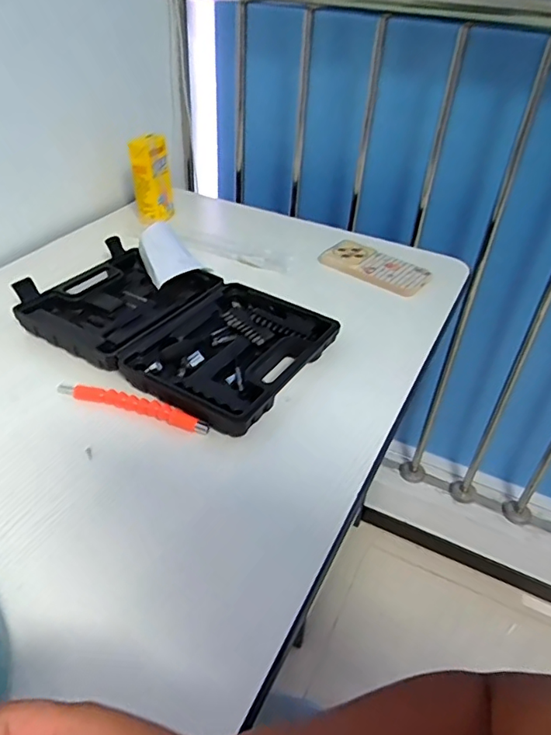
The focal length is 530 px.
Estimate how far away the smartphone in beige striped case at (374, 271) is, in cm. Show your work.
Edge pixels: (327, 249), (423, 287)
Actual span ≈ 15.2 cm
Span in the image = √((423 - 327)² + (287 - 249)²) = 103 px
Distance from the camera = focal length × actual span / span in the image = 530 × 15.2 / 103 = 78.2 cm
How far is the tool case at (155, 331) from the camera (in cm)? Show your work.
Edge pixels: (22, 279), (289, 380)
Actual span ≈ 34.1 cm
Span in the image = √((289 - 22)² + (380 - 279)²) = 285 px
Distance from the camera = focal length × actual span / span in the image = 530 × 34.1 / 285 = 63.4 cm
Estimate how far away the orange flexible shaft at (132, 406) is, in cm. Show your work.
Edge pixels: (58, 385), (208, 428)
Actual span ≈ 15.7 cm
Span in the image = √((208 - 58)² + (428 - 385)²) = 156 px
Distance from the camera = focal length × actual span / span in the image = 530 × 15.7 / 156 = 53.3 cm
